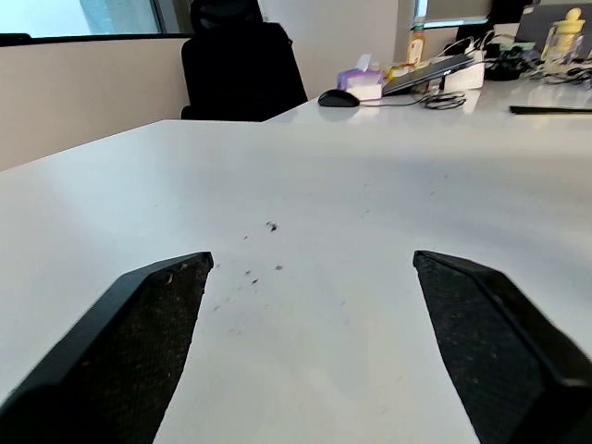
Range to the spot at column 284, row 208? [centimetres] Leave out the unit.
25.8
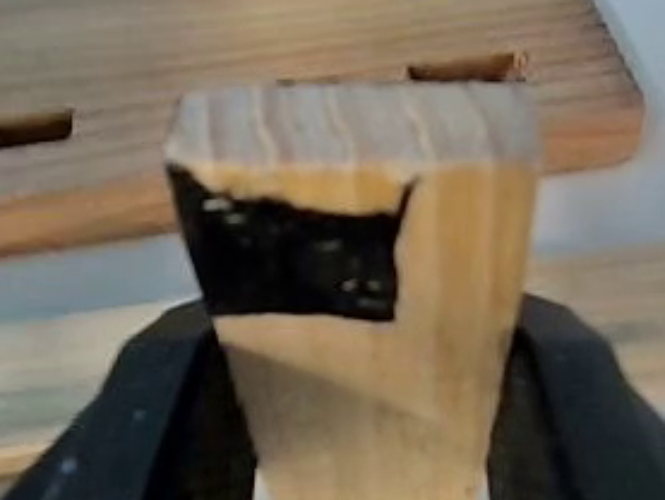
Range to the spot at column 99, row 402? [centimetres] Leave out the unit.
7.0
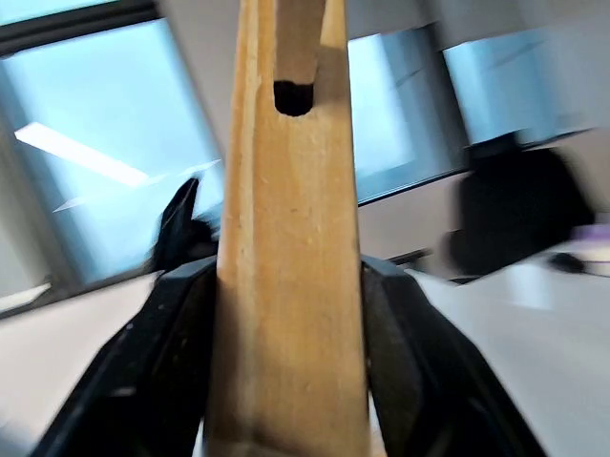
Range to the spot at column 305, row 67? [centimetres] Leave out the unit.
8.8
